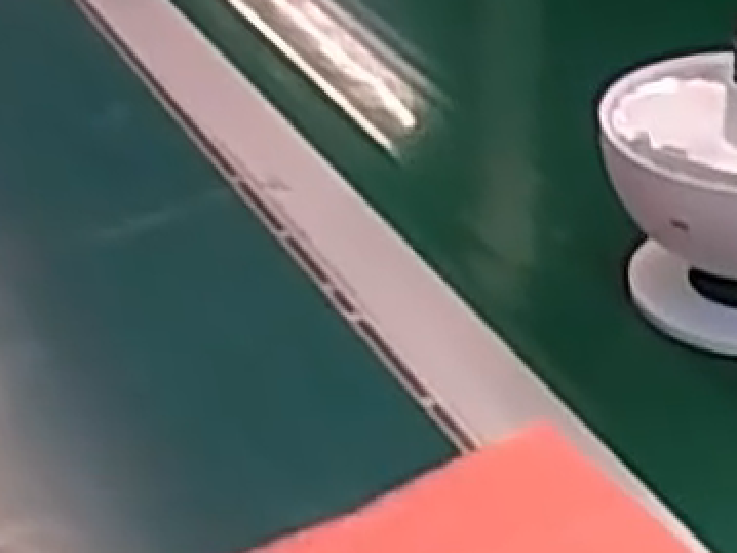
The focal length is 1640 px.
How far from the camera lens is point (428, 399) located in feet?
1.96

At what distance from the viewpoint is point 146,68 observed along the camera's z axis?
0.83 metres

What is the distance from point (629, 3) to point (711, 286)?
563 millimetres

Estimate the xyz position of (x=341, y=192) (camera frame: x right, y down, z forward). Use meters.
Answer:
(-0.011, -0.037, 0.716)

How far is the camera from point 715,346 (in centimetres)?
61.9

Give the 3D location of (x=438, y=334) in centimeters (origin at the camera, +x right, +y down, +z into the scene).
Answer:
(2.6, 2.2, 61.8)

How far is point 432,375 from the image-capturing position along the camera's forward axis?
0.60 metres

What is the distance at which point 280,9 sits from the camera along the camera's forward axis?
122.2 centimetres

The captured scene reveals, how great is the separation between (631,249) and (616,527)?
18.0 centimetres

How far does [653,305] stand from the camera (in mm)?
635

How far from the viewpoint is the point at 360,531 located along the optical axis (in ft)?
1.70

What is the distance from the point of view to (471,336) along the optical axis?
0.61m

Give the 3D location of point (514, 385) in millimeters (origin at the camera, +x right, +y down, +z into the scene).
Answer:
(52, 39, 584)

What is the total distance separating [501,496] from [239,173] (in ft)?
0.85

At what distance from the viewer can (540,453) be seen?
550 millimetres
